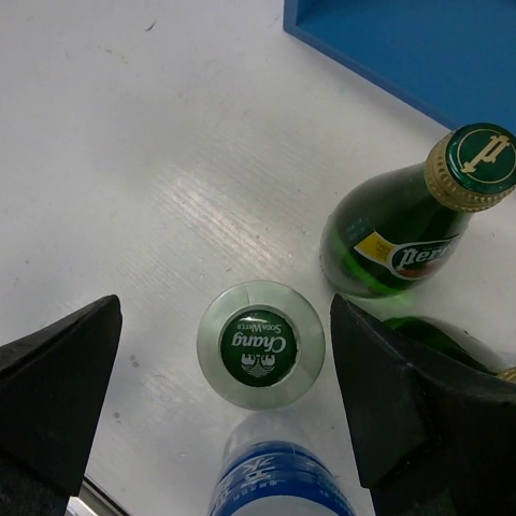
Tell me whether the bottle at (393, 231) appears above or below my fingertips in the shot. above
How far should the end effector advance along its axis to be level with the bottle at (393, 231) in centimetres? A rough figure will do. 5
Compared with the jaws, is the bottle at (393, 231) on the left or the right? right
